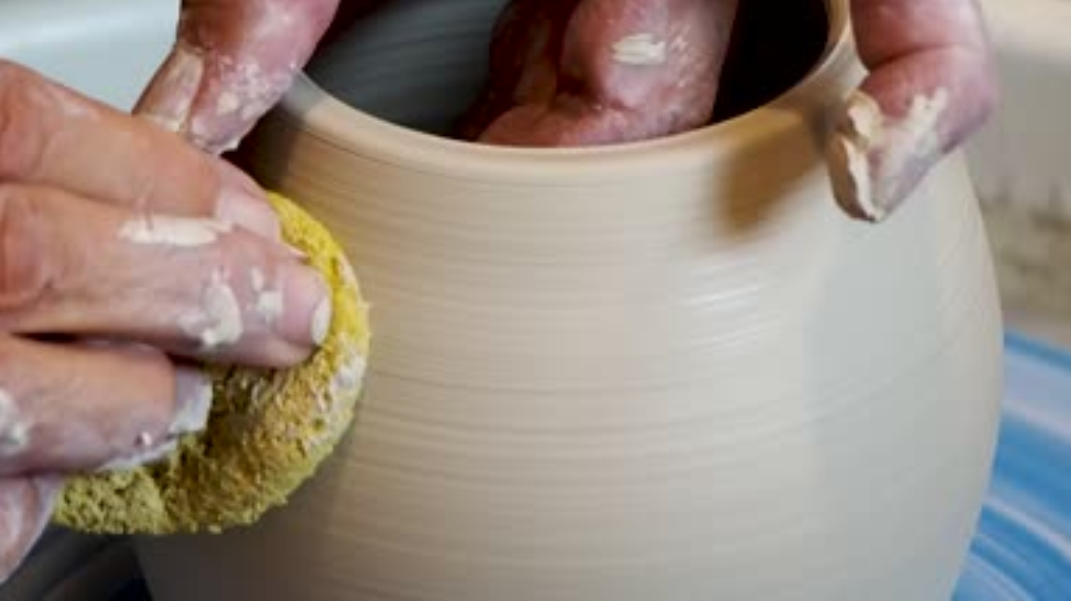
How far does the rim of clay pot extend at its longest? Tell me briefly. Estimated 0.092 m.
